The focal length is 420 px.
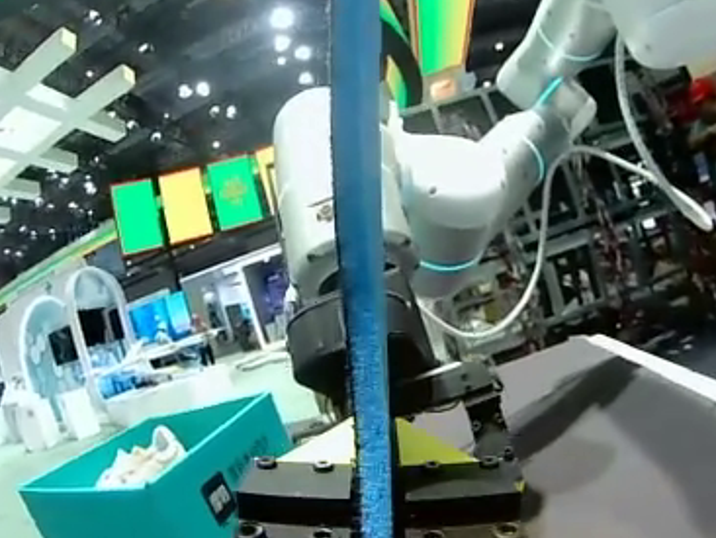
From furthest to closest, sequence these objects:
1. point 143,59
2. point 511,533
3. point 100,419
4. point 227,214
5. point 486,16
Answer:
point 227,214
point 486,16
point 143,59
point 100,419
point 511,533

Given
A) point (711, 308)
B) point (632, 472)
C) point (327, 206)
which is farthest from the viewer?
point (711, 308)

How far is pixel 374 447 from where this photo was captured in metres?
0.073

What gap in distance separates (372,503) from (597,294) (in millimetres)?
2538

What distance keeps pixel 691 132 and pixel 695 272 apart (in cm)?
94.3

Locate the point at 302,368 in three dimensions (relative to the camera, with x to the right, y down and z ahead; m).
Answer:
(-0.027, 0.048, 0.196)

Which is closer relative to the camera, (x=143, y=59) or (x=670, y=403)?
(x=670, y=403)

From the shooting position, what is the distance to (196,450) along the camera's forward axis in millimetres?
434

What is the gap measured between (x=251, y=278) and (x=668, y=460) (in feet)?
23.250

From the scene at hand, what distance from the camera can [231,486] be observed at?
46.6cm

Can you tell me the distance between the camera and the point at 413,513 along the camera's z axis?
7.1 centimetres

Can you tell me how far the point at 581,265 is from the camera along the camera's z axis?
7.345ft

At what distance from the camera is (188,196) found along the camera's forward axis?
7.377 meters

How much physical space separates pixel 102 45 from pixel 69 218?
402.2 centimetres

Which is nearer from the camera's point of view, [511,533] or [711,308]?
[511,533]

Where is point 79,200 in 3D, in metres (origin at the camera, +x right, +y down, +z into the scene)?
(-5.709, -1.373, 6.972)

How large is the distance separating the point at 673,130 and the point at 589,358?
2.229 metres

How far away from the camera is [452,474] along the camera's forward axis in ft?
0.260

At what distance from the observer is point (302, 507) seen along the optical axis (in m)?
0.073

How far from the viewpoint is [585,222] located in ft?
6.862

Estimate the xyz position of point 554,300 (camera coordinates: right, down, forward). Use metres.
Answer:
(1.117, 0.180, 2.175)

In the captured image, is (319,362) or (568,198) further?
(568,198)

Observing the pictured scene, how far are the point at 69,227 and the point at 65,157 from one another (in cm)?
182.2
